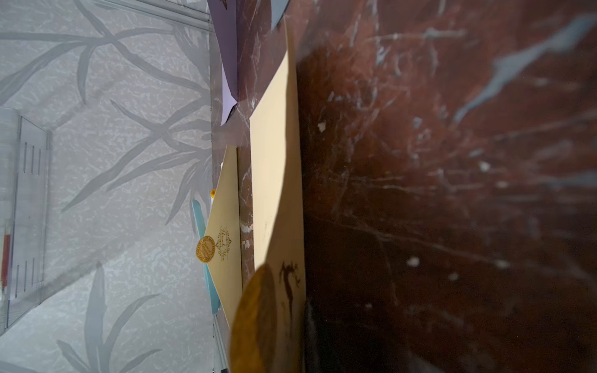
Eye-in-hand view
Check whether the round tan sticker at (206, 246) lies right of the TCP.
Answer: no
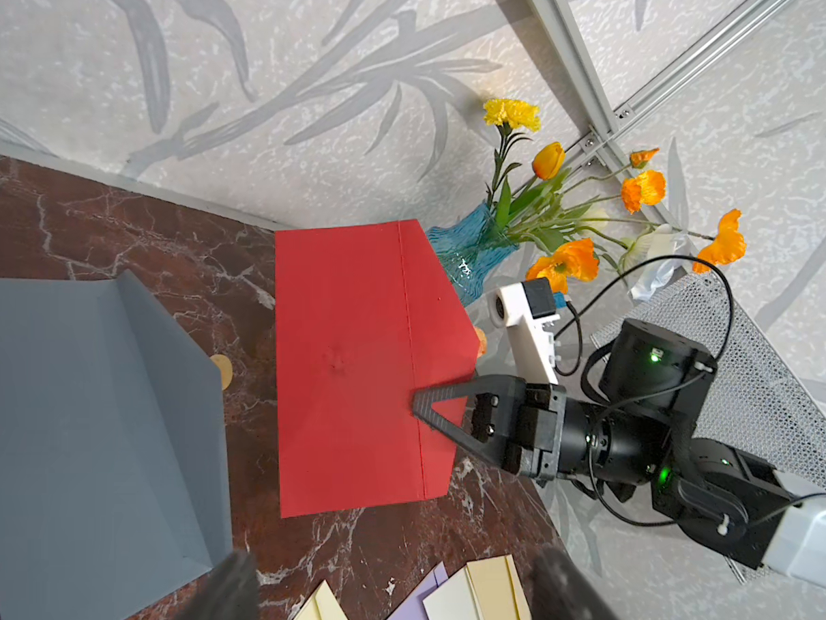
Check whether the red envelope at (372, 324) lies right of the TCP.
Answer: no
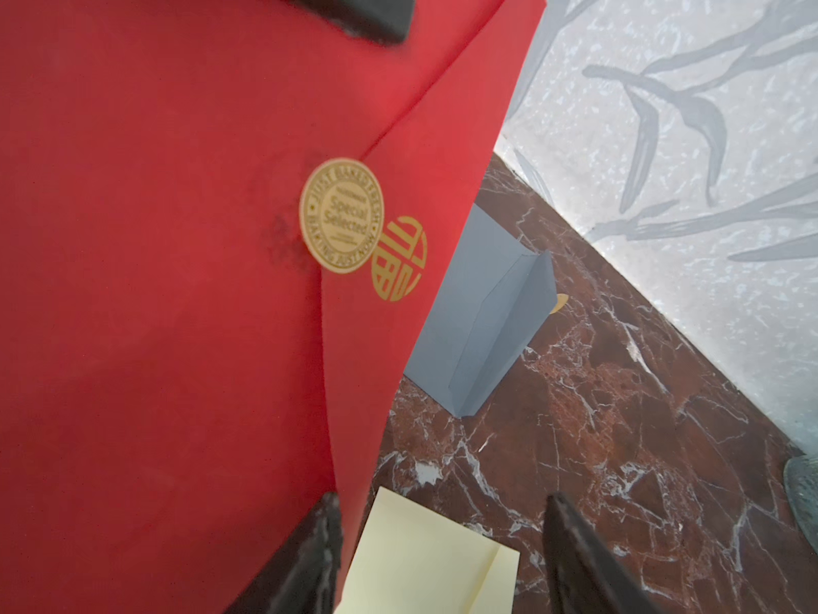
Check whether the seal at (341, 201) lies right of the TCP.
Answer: no
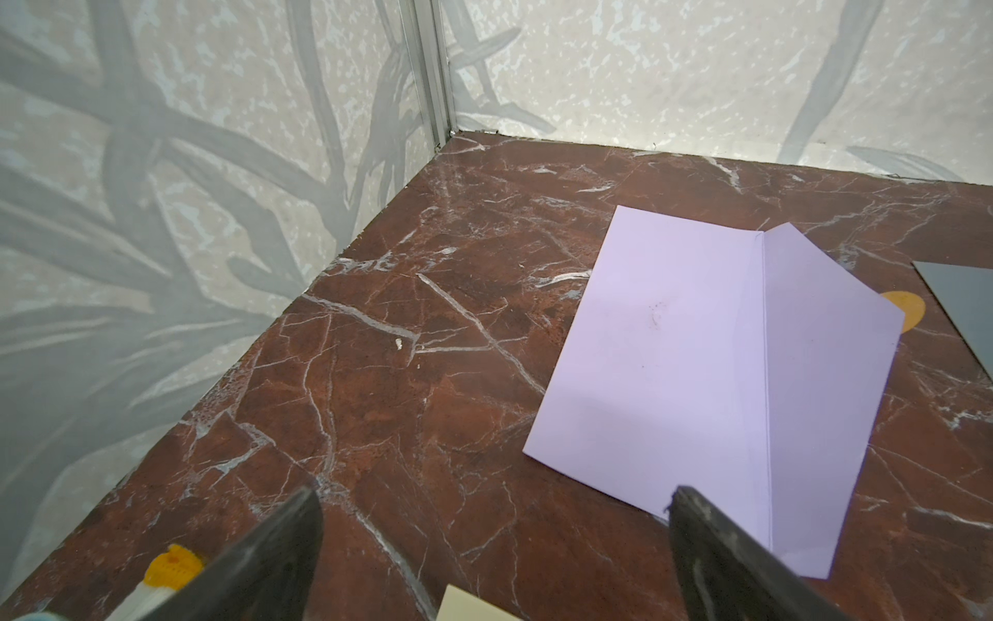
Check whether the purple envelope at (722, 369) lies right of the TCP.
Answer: yes
